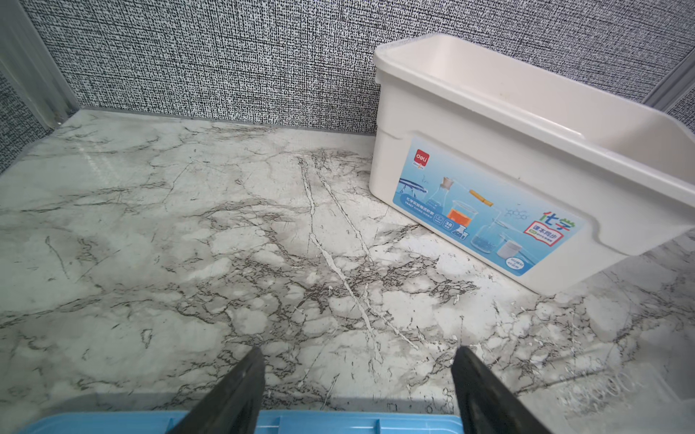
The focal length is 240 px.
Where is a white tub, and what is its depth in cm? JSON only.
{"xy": [551, 154], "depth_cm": 20.5}
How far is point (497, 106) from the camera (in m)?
0.206
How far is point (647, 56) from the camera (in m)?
0.511
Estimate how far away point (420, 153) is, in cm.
27.6
